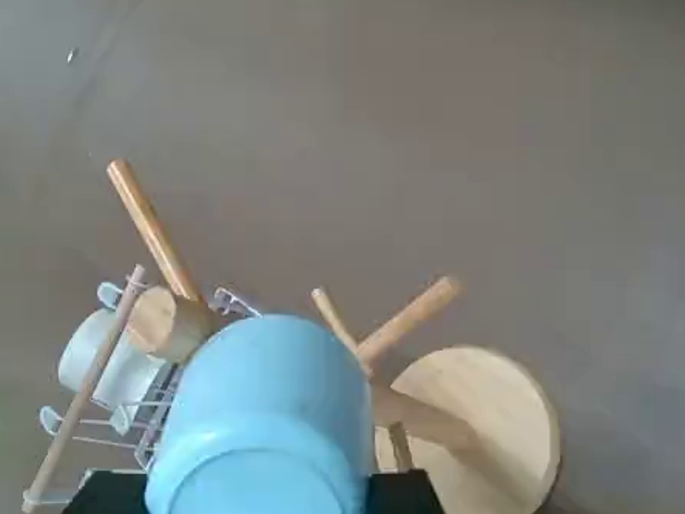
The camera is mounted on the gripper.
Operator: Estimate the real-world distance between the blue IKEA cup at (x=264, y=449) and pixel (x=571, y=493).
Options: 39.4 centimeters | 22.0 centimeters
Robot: 39.4 centimeters
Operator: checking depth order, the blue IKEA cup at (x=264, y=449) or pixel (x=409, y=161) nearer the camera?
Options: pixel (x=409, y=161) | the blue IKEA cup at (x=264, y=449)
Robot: the blue IKEA cup at (x=264, y=449)
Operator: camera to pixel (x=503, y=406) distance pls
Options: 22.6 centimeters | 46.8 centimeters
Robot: 46.8 centimeters
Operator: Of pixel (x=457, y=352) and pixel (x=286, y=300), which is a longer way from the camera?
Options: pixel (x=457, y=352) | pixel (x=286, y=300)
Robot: pixel (x=286, y=300)
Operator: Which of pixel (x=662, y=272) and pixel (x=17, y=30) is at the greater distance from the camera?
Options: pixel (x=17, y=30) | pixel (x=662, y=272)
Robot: pixel (x=17, y=30)
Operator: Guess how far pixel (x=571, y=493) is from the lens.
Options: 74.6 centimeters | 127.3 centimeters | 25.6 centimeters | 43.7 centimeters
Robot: 43.7 centimeters
